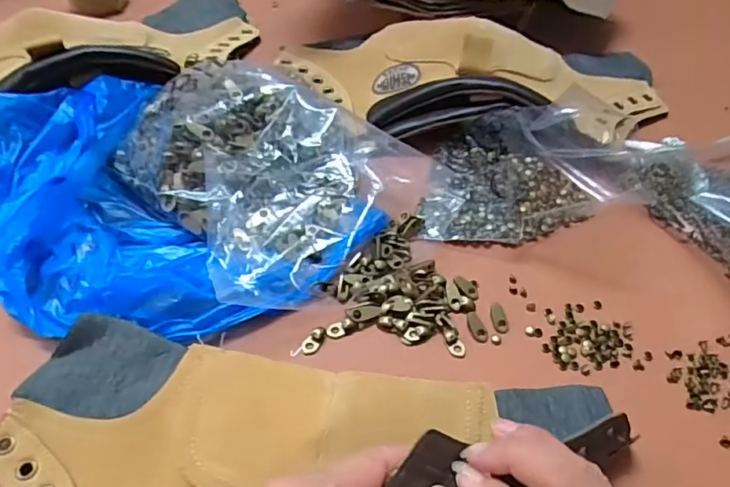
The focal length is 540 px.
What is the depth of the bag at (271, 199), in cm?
35.5
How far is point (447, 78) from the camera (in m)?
0.408
